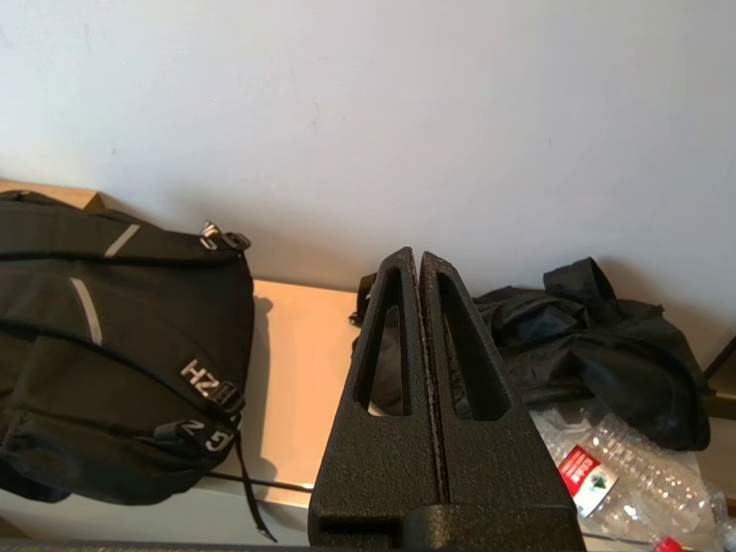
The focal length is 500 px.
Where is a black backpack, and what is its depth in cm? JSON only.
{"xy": [70, 313], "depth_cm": 49.1}
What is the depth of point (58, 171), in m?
0.758
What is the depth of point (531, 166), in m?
0.632
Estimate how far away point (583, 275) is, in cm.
68.6
